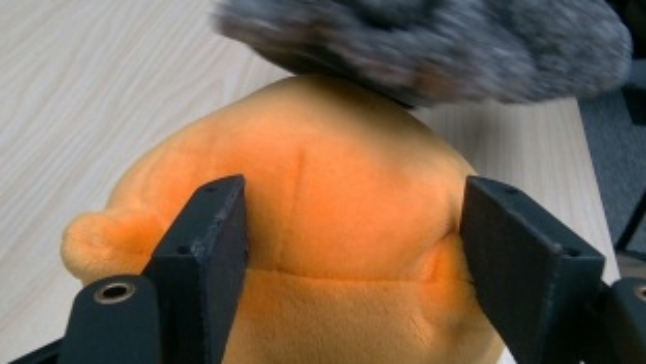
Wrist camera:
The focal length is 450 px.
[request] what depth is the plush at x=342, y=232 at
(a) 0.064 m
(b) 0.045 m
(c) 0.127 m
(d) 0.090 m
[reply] (d) 0.090 m
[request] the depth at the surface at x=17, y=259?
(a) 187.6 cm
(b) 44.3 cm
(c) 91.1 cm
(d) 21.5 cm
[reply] (d) 21.5 cm
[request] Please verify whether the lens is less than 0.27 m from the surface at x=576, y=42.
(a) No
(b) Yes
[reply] (b) Yes
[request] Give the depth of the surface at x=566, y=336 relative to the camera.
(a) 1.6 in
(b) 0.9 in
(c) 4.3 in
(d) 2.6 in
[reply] (d) 2.6 in
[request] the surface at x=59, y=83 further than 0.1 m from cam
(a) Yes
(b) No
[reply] (a) Yes
